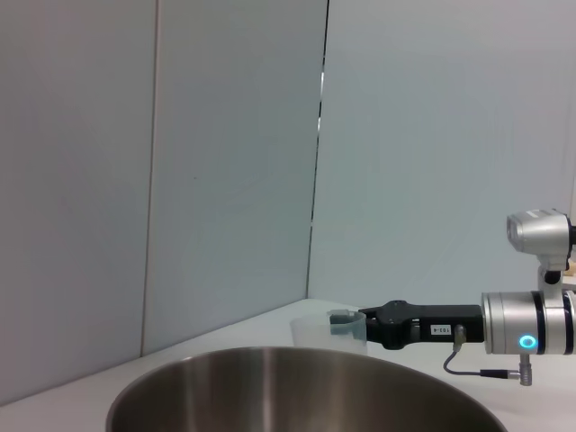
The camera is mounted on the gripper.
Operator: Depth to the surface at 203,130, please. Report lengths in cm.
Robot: The camera is 68.2 centimetres from the surface at 203,130.
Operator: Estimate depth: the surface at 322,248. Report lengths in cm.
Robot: 96.8 centimetres from the camera.
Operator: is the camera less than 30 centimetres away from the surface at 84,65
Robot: no
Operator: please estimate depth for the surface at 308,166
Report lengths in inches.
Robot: Depth: 36.8 inches.
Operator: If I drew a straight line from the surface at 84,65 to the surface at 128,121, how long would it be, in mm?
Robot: Straight line: 73 millimetres.
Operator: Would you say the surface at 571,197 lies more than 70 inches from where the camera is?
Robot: no
